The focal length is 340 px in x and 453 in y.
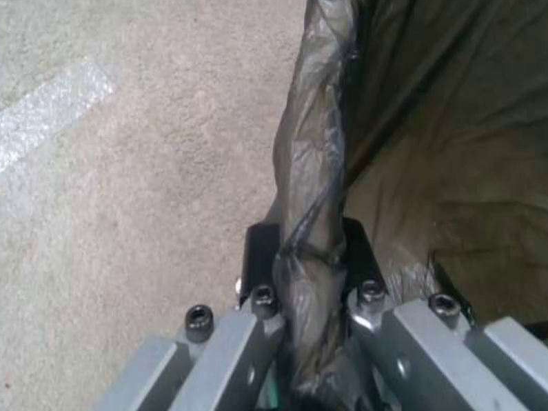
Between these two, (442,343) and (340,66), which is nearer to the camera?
(442,343)

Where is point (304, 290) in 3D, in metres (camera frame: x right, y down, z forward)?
(0.009, 0.018, 0.097)

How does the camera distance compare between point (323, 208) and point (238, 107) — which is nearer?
point (323, 208)

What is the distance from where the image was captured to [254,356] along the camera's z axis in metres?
0.09

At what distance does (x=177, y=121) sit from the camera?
1.104 feet

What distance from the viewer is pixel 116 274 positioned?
32.8 cm

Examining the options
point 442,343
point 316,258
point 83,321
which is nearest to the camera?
point 442,343

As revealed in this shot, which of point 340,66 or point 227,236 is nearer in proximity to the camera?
point 340,66

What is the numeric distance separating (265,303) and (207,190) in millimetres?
247

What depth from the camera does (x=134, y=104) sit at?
1.149ft

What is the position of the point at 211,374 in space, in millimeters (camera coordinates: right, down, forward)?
(-14, 29, 77)

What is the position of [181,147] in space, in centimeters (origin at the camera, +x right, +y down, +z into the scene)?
(-9.0, -4.3, 33.4)

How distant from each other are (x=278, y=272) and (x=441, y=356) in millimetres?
47

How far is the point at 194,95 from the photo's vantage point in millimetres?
342

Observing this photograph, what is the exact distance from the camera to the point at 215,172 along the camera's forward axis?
33.8cm

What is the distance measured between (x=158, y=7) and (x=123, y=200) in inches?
6.55

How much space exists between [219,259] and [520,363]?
28.5cm

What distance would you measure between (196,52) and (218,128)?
0.07 m

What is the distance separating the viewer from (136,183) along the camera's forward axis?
332mm

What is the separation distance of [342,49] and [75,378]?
1.057ft

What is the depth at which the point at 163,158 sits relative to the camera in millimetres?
332

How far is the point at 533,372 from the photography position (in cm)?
7.3

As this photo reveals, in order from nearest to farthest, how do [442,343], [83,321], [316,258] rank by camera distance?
1. [442,343]
2. [316,258]
3. [83,321]
